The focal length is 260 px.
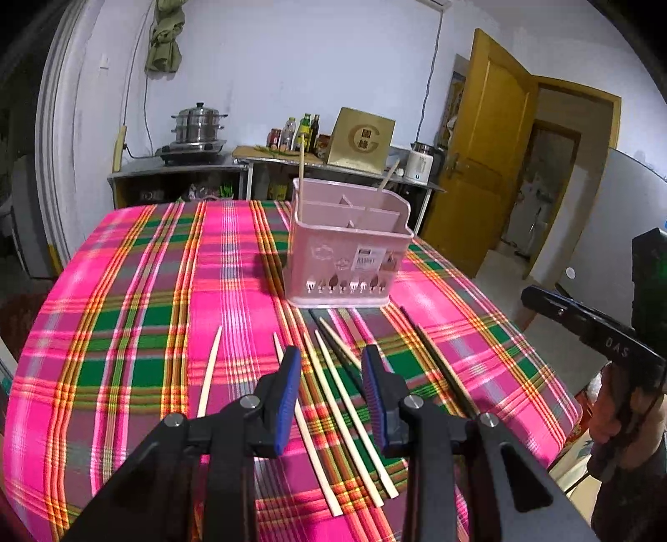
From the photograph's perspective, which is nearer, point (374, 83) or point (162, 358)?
point (162, 358)

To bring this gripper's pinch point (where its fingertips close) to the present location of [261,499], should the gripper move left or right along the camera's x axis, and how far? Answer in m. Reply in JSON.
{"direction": "left", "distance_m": 0.051}

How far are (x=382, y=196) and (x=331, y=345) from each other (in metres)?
0.225

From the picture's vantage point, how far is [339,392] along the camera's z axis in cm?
23.2

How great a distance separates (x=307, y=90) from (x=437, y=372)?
1.631 meters

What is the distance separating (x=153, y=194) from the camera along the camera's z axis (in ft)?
3.436

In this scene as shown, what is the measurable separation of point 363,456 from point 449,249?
184.9 centimetres

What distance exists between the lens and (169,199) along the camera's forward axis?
3.631 ft

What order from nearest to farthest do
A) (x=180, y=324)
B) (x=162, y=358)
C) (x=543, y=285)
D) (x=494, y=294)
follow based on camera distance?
(x=162, y=358) → (x=180, y=324) → (x=494, y=294) → (x=543, y=285)

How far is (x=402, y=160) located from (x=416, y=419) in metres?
1.640

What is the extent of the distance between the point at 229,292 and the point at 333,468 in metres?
0.244

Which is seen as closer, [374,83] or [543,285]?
[374,83]

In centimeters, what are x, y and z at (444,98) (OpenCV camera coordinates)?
(85.0, -139.6, 138.1)

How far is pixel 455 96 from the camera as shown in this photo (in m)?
1.360

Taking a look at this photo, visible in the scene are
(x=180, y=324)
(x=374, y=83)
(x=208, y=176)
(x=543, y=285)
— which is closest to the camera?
(x=180, y=324)

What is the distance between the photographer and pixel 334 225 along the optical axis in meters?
0.316

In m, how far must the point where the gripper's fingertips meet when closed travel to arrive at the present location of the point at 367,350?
0.024

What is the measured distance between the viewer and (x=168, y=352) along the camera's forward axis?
0.221 meters

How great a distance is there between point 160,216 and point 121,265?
0.655 feet

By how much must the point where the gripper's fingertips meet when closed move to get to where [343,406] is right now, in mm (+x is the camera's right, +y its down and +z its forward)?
(13, 77, 91)

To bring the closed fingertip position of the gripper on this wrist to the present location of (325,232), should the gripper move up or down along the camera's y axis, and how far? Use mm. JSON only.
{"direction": "up", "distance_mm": 93}

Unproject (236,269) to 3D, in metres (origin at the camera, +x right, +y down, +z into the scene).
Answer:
(-0.139, -0.025, 0.362)

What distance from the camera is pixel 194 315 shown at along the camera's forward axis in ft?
0.886

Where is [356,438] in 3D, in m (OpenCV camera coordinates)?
(0.023, 0.133, 0.195)

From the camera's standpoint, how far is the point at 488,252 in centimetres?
287.7

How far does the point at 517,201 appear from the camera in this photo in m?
2.742
